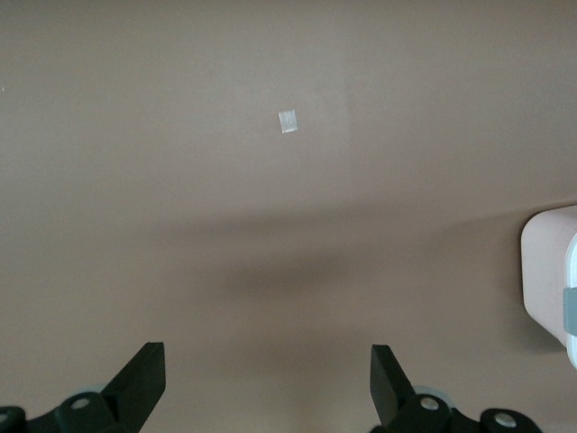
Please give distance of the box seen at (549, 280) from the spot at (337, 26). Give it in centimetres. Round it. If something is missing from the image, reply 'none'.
~48cm

